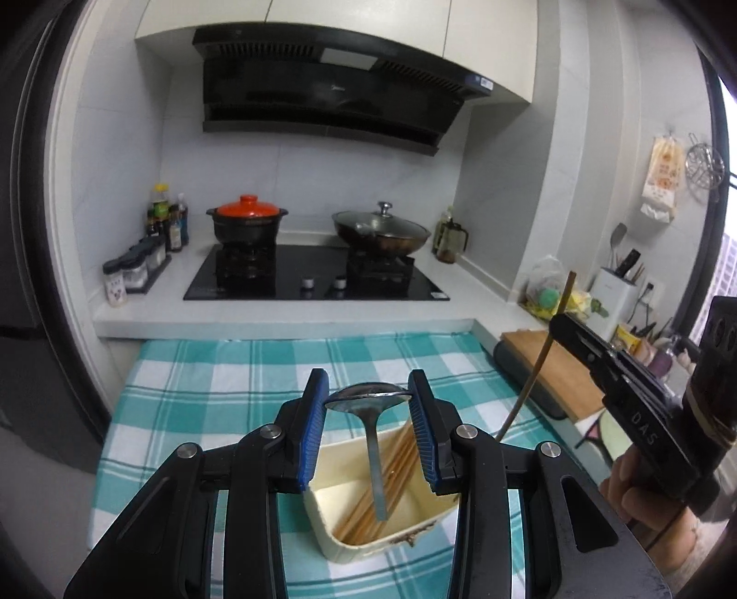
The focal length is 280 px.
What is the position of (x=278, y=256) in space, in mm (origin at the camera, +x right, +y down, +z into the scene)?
(-293, -164, 913)

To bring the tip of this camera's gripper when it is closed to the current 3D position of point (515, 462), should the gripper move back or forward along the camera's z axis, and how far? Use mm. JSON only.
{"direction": "back", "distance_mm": 65}

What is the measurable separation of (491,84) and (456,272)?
2.380 feet

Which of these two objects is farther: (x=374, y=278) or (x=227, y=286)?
(x=374, y=278)

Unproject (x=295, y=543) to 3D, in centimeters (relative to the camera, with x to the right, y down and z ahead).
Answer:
(-9.0, 30.3, 25.9)

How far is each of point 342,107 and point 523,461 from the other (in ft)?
3.253

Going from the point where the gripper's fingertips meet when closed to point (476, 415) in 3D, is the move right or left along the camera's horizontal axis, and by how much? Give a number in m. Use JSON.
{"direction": "right", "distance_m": 0.223}

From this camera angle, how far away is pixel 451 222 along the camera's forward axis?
1.112 m

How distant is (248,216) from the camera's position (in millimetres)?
680

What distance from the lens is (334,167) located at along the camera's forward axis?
995mm

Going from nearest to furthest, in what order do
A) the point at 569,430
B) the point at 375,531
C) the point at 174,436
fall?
the point at 375,531 → the point at 174,436 → the point at 569,430

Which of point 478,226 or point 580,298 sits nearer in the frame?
point 580,298

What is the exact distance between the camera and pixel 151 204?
2.400ft

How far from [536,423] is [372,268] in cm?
64.0

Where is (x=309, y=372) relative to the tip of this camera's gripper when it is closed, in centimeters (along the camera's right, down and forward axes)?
(-11.5, 10.0, 42.7)

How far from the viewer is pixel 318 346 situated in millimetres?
626

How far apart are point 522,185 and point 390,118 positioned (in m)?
0.506

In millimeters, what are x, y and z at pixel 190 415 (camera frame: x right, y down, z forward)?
(-301, 189, 396)

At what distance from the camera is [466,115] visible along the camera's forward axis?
1.000m

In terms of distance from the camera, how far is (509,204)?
2.869 ft

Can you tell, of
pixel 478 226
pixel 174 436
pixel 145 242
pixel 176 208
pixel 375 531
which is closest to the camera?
pixel 375 531

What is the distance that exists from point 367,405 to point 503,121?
3.788 feet

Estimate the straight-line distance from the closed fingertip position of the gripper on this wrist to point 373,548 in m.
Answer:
0.222

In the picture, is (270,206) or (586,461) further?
(270,206)

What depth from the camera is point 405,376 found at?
1.939ft

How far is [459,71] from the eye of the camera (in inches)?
23.25

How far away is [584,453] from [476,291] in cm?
65.4
